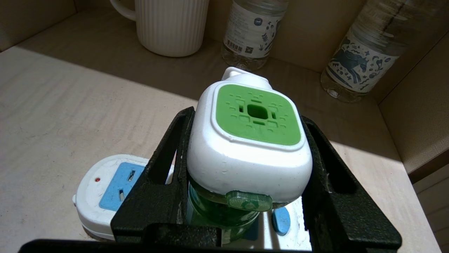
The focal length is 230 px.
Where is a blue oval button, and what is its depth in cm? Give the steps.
Pixel: (281, 221)
Edge pixels: (272, 222), (290, 220)
Size in pixels = sqrt((290 - 272)^2 + (222 - 220)^2) = 18 px
Physical size ≈ 1.4 cm
Depth = focal length * physical size / size in pixels = 230 * 1.4 / 18 = 17.9 cm
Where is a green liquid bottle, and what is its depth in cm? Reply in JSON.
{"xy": [211, 211], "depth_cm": 9.9}
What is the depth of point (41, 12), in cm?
28.5
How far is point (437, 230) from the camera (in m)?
0.209
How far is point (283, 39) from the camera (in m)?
0.343
